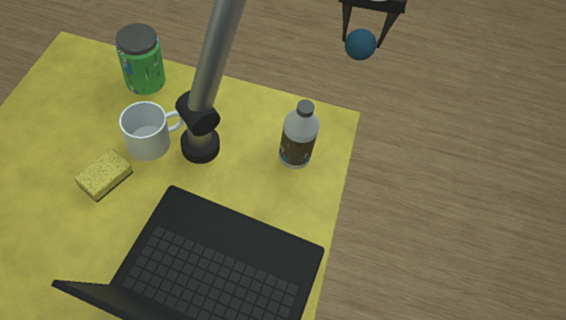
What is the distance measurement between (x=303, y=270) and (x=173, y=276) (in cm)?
21.6

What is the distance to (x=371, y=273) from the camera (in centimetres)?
168.5

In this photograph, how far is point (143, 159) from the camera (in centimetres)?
86.8

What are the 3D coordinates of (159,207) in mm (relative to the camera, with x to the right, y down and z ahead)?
(-222, 84, 816)

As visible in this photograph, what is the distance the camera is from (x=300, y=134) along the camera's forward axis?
0.802 meters

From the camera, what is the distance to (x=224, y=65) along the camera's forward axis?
0.710 meters

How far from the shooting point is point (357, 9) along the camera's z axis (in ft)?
7.996

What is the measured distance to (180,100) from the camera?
785 mm

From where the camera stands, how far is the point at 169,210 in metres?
0.815

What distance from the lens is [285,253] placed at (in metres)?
0.797

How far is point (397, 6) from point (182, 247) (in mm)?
578

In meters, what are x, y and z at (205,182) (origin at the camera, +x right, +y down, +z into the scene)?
(-0.147, 0.042, 0.864)

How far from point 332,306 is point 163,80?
1.028 metres

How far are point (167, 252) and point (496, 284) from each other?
4.530ft

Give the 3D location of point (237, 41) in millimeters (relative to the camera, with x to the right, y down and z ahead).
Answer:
(-228, -582, 2222)

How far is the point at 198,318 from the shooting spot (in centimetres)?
72.6
